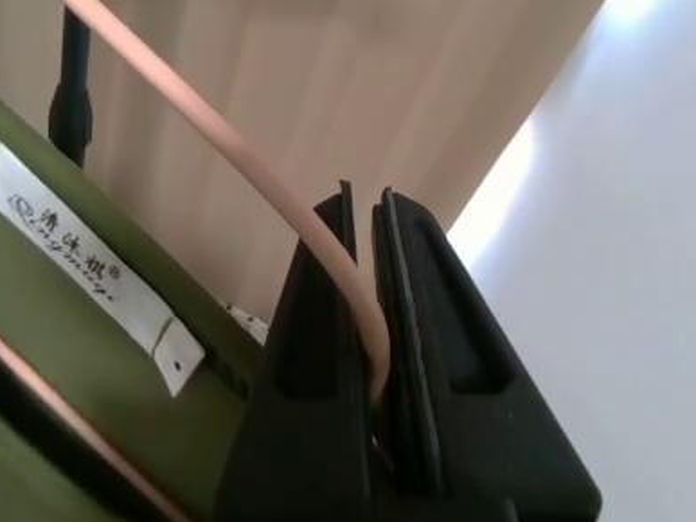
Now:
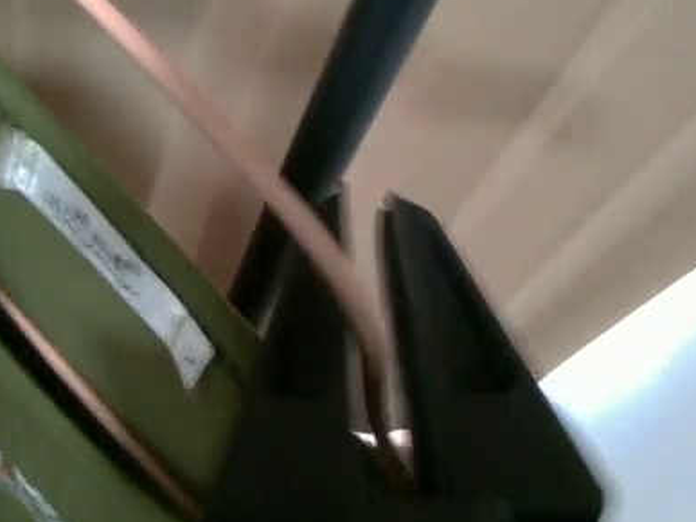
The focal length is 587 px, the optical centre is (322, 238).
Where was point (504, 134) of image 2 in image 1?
[321, 28]
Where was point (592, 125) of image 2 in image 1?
[386, 17]
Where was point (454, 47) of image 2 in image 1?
out of view
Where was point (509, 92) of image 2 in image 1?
out of view
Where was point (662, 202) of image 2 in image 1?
[467, 88]
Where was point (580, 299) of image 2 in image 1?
[432, 192]
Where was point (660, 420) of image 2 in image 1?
[501, 277]
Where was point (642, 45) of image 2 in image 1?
out of view
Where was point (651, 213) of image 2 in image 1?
[463, 100]
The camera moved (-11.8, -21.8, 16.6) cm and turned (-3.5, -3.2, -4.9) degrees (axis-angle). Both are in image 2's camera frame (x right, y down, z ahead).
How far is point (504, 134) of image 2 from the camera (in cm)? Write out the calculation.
Same point in image 1: (321, 28)
Lens distortion: small
Corrected for the turn = (321, 28) rotated by (3.5, 3.2, 4.9) degrees = (374, -12)
Shift in y = -12 - 134 = -146 px
Pixels from centre = -12 - 238 = -250 px
Depth = (focal length × move down - pixels from centre × move ahead) / shift = (587 × (-21.8) - (-250) × 16.6) / (-146) = (-12796.6 - (-4150)) / (-146) = -8646.6 / (-146) = 59.2 cm
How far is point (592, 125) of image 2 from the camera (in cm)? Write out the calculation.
Same point in image 1: (386, 17)
Lens distortion: small
Corrected for the turn = (386, 17) rotated by (3.5, 3.2, 4.9) degrees = (442, -19)
Shift in x = 442 - 592 = -150 px
Pixels from centre = 442 - 322 = 120 px
Depth = (focal length × move right - pixels from centre × move ahead) / shift = (587 × (-11.8) - 120 × 16.6) / (-150) = (-6926.6 - 1992) / (-150) = -8918.6 / (-150) = 59.5 cm
